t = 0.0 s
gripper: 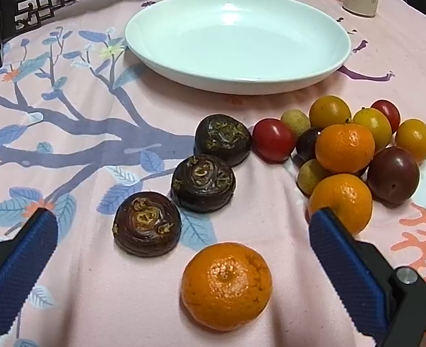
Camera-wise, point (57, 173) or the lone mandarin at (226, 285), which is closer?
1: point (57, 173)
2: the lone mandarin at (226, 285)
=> 2
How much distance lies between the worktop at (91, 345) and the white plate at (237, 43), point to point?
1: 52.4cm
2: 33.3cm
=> 2
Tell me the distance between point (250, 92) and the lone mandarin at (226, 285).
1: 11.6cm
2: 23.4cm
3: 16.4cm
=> 3
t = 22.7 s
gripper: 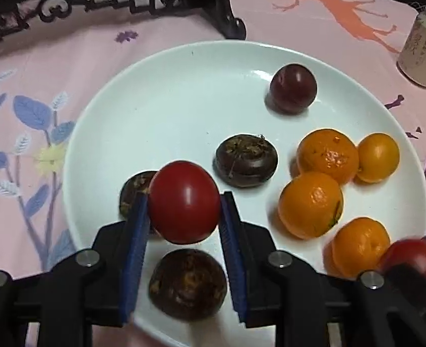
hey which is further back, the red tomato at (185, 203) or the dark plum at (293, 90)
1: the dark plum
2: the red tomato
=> 1
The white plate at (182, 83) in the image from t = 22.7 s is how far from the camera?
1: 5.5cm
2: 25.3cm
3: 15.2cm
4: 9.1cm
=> 2
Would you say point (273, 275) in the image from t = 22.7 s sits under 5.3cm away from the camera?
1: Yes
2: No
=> 2
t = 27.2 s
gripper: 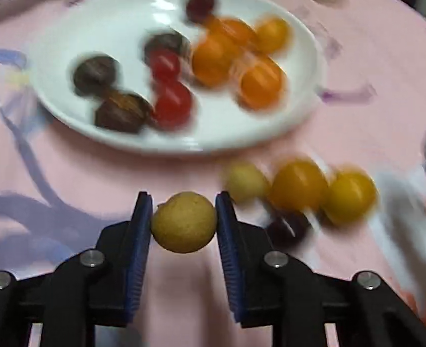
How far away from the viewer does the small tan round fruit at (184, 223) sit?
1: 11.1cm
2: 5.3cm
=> 1
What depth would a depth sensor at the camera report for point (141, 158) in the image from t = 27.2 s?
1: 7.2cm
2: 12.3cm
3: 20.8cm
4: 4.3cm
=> 3
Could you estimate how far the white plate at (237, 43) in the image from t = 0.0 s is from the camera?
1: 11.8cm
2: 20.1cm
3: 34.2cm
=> 3
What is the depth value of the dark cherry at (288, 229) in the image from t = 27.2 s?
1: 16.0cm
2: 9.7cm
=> 1
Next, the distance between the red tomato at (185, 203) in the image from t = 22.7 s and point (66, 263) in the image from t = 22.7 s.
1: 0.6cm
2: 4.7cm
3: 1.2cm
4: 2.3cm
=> 2
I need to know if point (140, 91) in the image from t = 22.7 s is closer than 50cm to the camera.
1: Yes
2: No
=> 1
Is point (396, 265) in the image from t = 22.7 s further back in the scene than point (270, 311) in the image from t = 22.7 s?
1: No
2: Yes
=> 2
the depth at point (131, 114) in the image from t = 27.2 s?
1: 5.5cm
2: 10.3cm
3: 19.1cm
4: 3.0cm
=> 3
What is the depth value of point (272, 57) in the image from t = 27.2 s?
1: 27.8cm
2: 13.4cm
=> 1
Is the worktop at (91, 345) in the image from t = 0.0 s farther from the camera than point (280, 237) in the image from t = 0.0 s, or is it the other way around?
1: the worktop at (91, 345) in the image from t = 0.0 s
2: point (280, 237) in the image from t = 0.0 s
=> 2
